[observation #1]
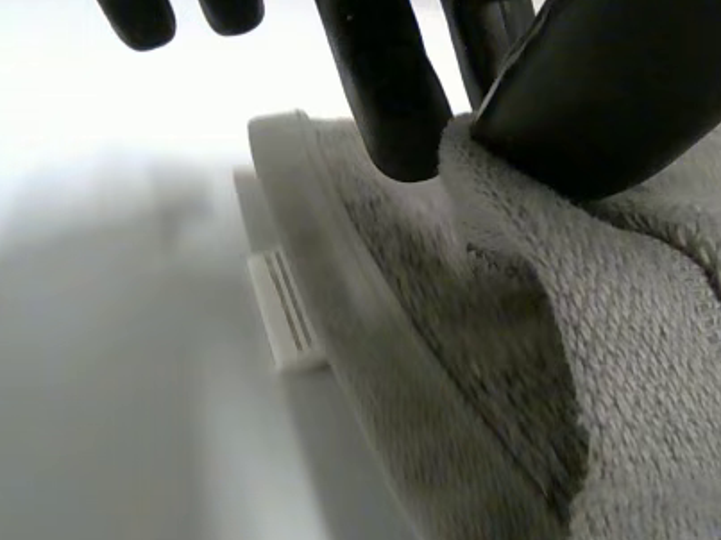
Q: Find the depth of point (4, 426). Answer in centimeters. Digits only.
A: 13.7
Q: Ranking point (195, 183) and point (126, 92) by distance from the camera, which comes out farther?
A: point (126, 92)
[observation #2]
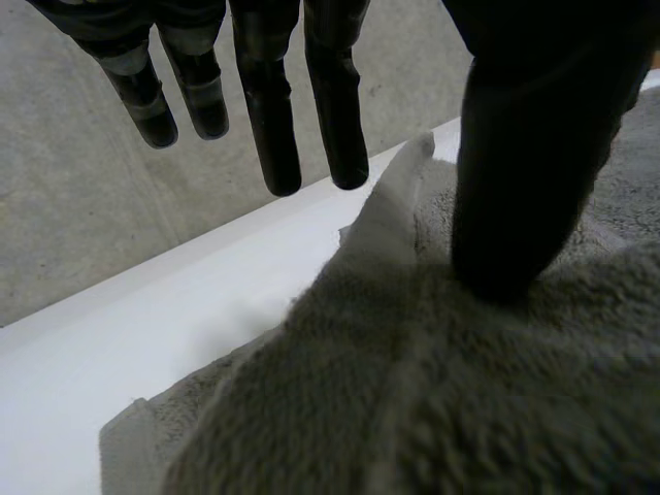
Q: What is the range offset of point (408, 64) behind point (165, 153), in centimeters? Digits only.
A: 18.6
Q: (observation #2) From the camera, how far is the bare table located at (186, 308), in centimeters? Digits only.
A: 30.6
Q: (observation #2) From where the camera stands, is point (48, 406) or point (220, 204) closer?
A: point (48, 406)
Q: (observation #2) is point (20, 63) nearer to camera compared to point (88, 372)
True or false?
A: False.
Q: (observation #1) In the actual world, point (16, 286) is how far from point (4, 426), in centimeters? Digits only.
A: 4.3
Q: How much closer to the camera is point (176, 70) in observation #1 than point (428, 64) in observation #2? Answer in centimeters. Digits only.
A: 46.2
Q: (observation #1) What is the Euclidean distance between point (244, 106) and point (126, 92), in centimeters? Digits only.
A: 4.5
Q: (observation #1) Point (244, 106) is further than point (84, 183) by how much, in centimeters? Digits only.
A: 7.1
